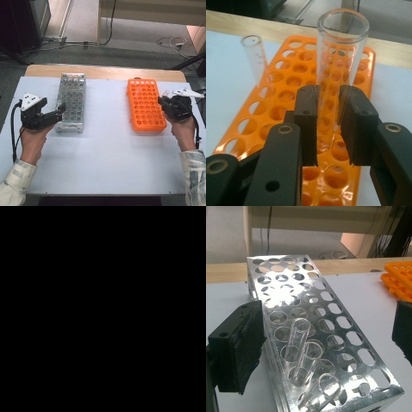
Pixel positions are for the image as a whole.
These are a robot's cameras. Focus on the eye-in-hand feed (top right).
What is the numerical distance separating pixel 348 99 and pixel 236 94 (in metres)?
0.218

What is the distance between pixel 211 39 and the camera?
0.349 m

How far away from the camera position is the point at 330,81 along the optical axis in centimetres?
7.3

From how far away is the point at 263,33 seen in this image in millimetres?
390

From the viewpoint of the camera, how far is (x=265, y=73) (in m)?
0.180

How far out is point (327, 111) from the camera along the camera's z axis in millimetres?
85

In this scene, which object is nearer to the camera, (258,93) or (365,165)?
(365,165)

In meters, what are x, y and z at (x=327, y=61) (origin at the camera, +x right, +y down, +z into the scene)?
(0.007, -0.015, 0.067)

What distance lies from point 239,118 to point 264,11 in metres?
1.547

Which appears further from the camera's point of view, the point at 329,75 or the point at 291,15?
the point at 291,15

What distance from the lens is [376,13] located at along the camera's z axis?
1.729m

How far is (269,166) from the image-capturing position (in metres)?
0.055

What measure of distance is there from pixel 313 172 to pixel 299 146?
0.094 m

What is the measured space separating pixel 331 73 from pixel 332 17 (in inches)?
0.77

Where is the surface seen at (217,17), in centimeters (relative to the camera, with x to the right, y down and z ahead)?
(-21.2, -19.9, 43.8)

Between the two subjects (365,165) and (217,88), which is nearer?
(365,165)

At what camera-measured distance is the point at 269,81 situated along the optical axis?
0.643 feet
